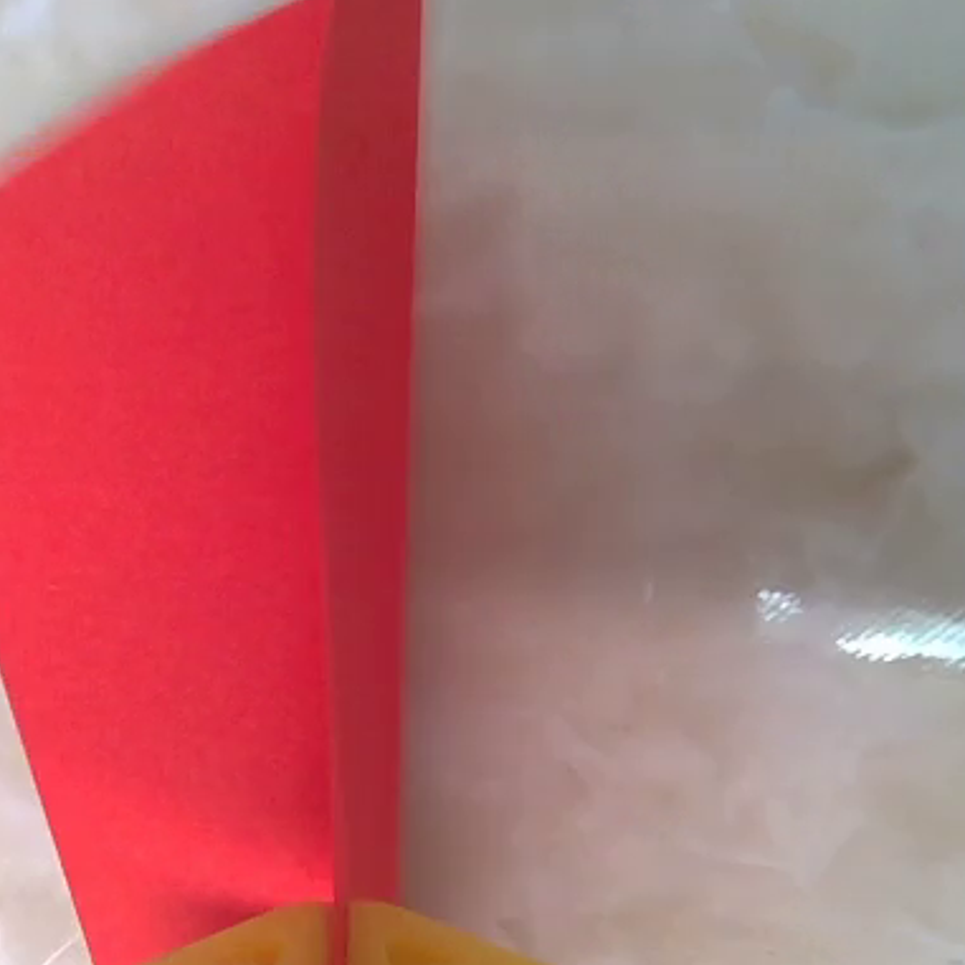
the paper plane seen at column 158, row 540 lateral offset relative to the gripper: left 1 inch
the paper plane seen at column 158, row 540 forward distance from tips along the gripper's pointing direction: 3 inches
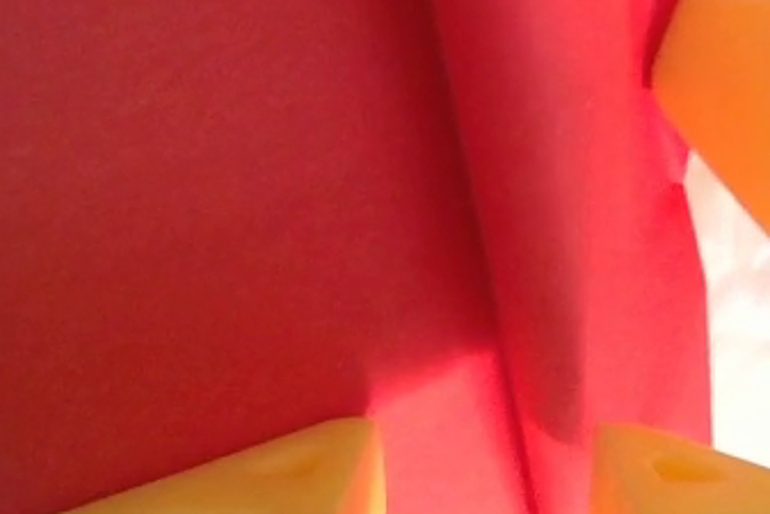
the sheet seen at column 62, row 37 lateral offset relative to the gripper: left 1 inch
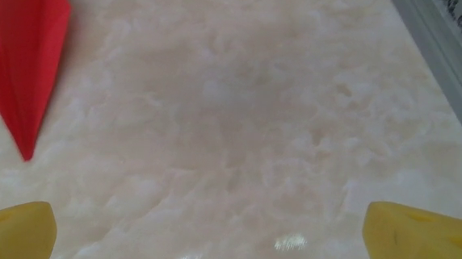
the paper plane seen at column 16, row 39 lateral offset relative to the gripper: left 6 inches
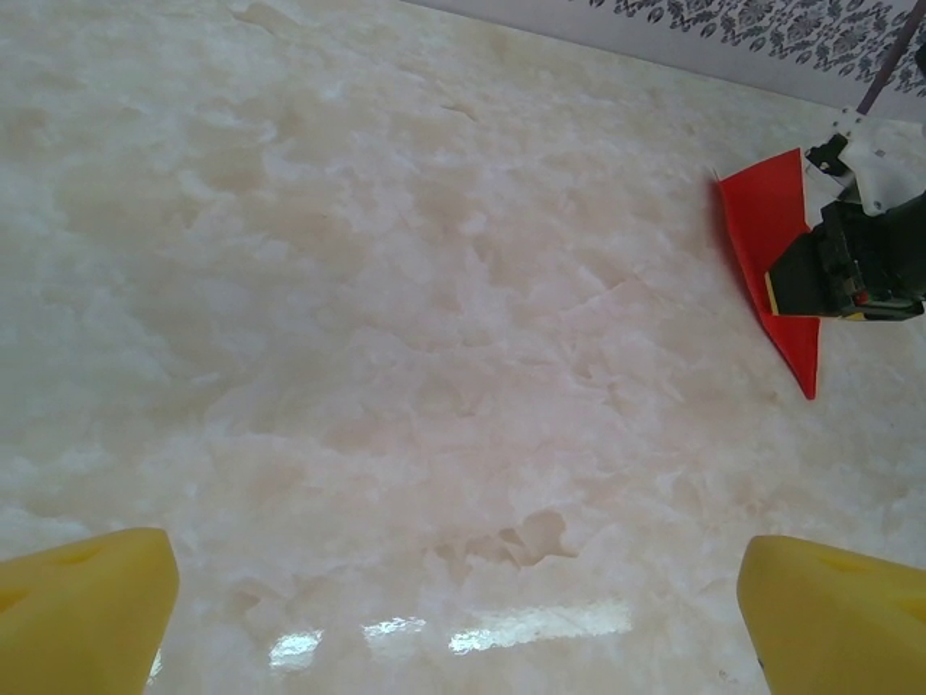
the plane seen at column 767, row 239 lateral offset relative to the gripper: right 9 inches
